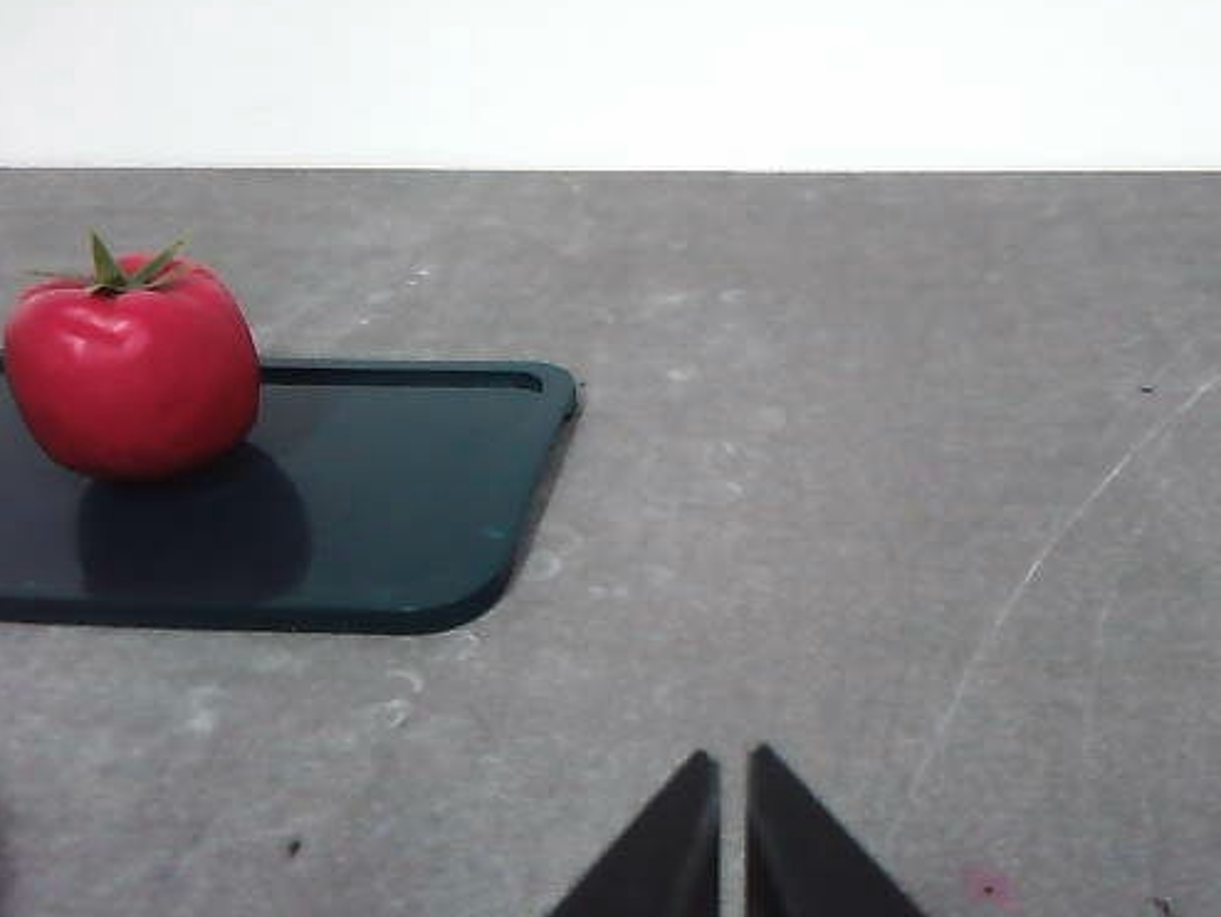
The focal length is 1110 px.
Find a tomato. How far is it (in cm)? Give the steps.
Location: (132, 371)
Edges: (88, 278), (184, 470)
Size in the image = sqrt((184 - 88)^2 + (470 - 278)^2) = 215 px
Physical size: about 6.7 cm
Distance from the camera = focal length * physical size / size in the image = 1110 * 6.7 / 215 = 34.6 cm
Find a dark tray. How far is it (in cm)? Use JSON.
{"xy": [374, 507], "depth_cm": 37.1}
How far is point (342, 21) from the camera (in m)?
0.651
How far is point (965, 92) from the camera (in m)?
0.651
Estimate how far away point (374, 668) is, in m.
0.311
